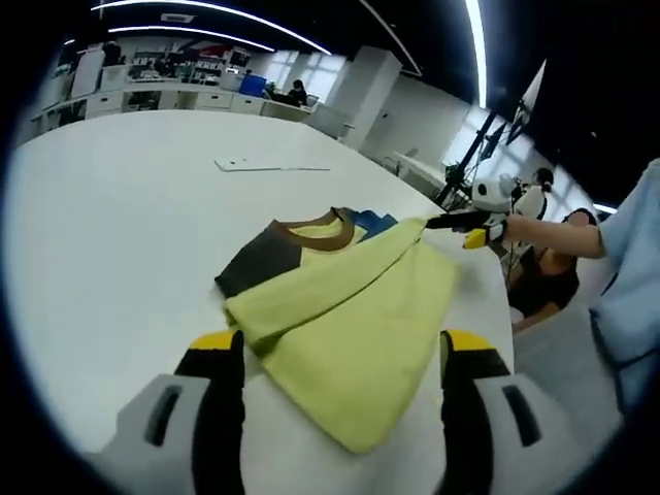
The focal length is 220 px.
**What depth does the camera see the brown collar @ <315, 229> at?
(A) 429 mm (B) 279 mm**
(B) 279 mm

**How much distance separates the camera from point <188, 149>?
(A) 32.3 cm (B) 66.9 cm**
(A) 32.3 cm

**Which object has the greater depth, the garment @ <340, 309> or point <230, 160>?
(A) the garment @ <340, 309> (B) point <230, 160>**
(B) point <230, 160>

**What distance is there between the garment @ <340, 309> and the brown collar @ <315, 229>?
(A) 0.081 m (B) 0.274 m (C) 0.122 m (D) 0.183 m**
(C) 0.122 m

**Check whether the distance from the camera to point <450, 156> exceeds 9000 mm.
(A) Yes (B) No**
(B) No

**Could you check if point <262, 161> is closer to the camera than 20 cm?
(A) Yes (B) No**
(B) No

